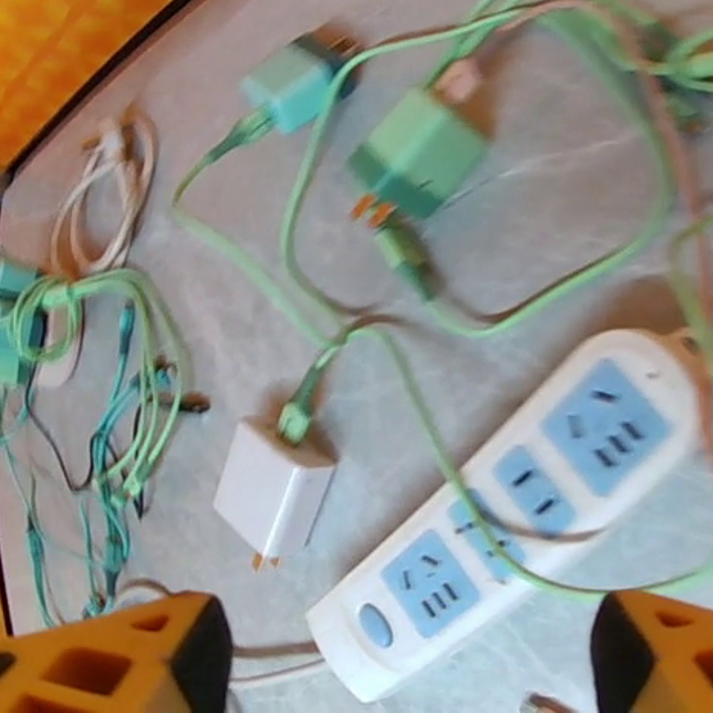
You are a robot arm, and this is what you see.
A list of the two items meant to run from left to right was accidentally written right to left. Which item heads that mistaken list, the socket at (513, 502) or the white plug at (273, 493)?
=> The socket.
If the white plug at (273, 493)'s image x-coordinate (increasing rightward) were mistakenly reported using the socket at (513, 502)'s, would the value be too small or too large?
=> Too large.
